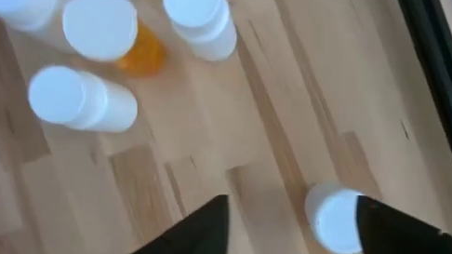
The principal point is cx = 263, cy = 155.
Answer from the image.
Query: Give the vector from the gripper fingertips to the pale pill bottle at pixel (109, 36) in meters, in the camera frame with x right, y down, z forward.
Result: (-0.109, -0.092, 0.075)
